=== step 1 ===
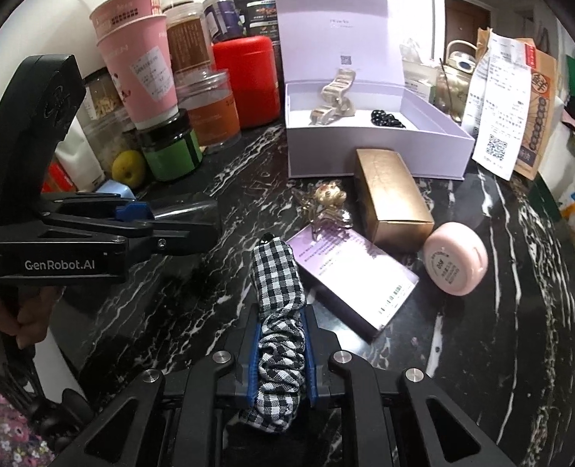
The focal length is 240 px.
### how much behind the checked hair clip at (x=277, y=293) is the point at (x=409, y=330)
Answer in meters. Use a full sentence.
The camera's distance to the point at (x=409, y=330) is greater than its distance to the checked hair clip at (x=277, y=293) by 0.033 m.

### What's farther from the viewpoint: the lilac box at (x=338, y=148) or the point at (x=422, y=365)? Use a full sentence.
Of the lilac box at (x=338, y=148) and the point at (x=422, y=365), the one with the larger depth is the lilac box at (x=338, y=148).

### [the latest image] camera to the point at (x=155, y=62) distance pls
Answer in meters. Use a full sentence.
The depth at the point at (x=155, y=62) is 0.176 m.

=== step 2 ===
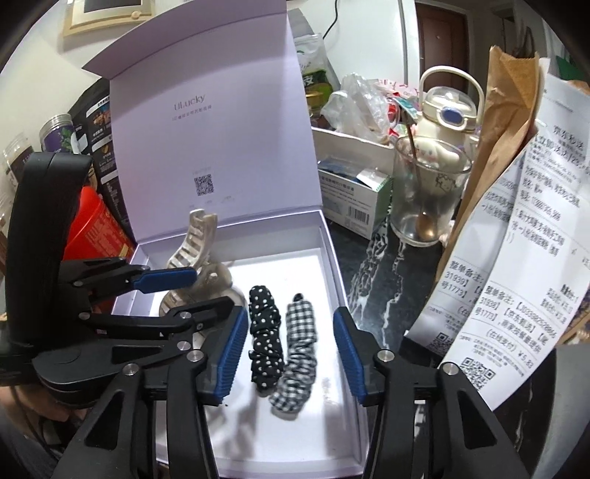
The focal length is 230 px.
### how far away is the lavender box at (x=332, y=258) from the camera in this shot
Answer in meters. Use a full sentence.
The distance from the camera to the lavender box at (x=332, y=258) is 0.186 m.

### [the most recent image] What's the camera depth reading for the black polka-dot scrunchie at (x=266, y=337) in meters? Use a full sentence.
The picture puts the black polka-dot scrunchie at (x=266, y=337) at a depth of 0.174 m.

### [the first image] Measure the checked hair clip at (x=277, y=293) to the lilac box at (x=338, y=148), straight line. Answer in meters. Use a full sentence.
As the crow flies, the checked hair clip at (x=277, y=293) to the lilac box at (x=338, y=148) is 0.176 m.

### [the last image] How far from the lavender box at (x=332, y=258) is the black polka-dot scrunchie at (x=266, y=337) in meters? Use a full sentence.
The actual distance between the black polka-dot scrunchie at (x=266, y=337) and the lavender box at (x=332, y=258) is close to 0.085 m.

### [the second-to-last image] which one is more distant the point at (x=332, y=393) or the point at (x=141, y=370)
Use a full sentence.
Between the point at (x=141, y=370) and the point at (x=332, y=393), the one that lies farther from the camera is the point at (x=141, y=370).

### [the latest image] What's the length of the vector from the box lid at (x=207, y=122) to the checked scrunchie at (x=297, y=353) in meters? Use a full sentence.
Measured in 3D, the distance from the box lid at (x=207, y=122) to the checked scrunchie at (x=297, y=353) is 0.219 m.

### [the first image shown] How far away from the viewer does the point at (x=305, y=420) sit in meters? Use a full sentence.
Measured from the camera, the point at (x=305, y=420) is 0.103 m away.

